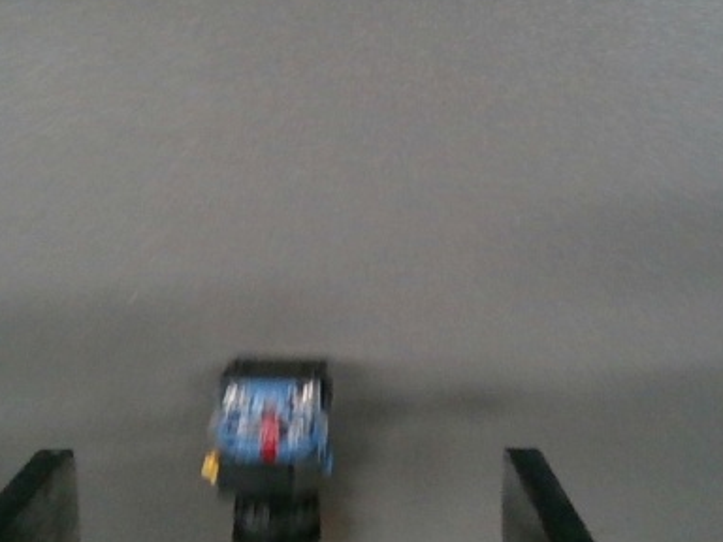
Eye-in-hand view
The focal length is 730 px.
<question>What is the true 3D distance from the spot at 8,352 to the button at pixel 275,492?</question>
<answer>10.8 centimeters</answer>
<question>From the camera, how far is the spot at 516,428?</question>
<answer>25.5 centimeters</answer>
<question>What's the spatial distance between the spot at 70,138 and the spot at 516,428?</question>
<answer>18.0 centimeters</answer>
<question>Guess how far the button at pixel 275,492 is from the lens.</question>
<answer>23.0 centimeters</answer>
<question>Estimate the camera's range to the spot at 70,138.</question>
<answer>23.8 centimeters</answer>
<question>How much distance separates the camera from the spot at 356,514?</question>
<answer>26.3 centimeters</answer>
